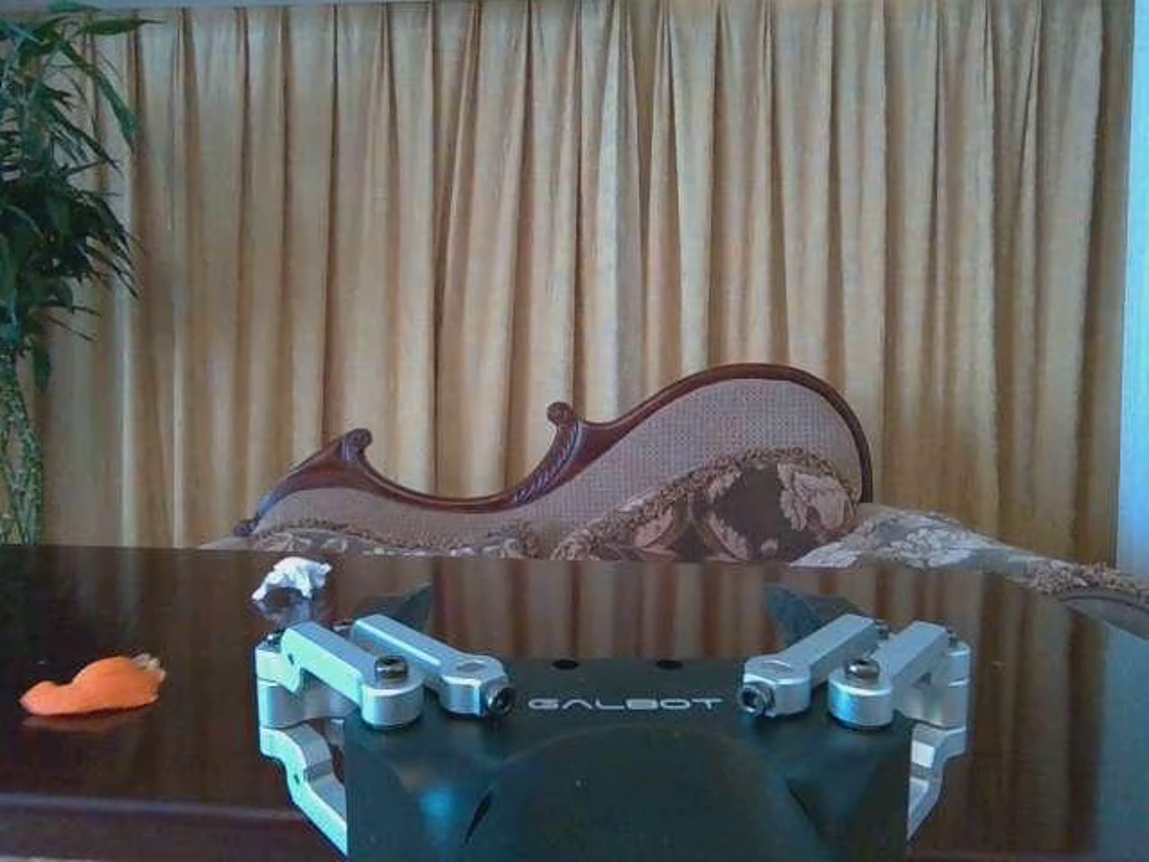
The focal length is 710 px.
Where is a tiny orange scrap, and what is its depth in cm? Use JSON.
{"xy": [94, 685], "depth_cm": 35.7}
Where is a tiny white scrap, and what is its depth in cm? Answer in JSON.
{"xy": [293, 577], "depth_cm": 55.7}
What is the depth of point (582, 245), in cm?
238.5
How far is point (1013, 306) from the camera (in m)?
2.32
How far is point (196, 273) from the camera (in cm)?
247.5
